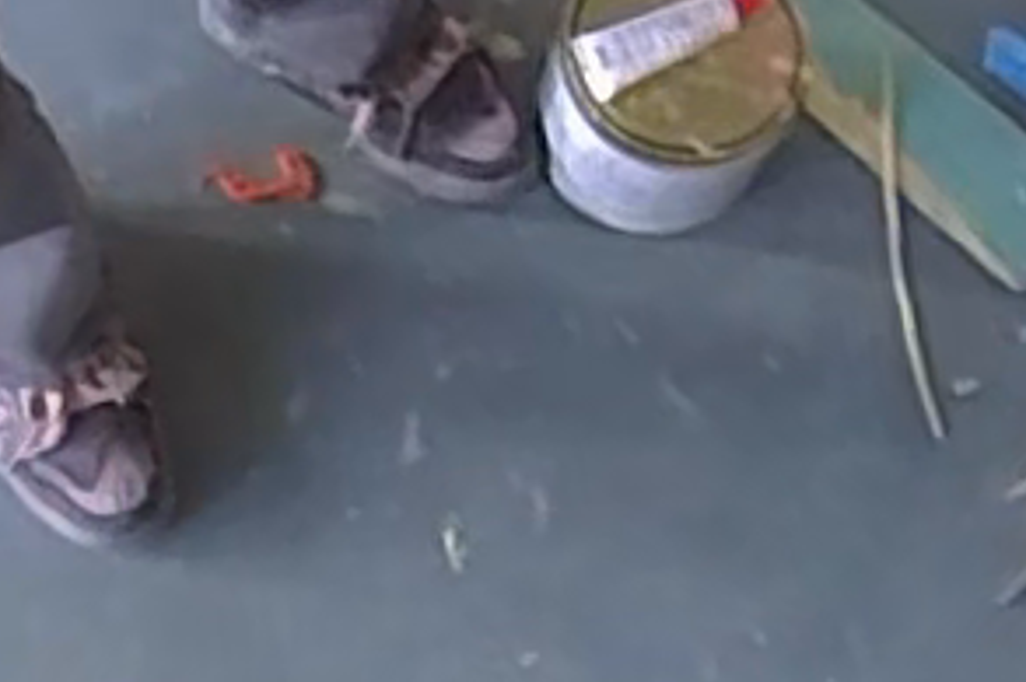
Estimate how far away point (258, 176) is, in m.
1.408
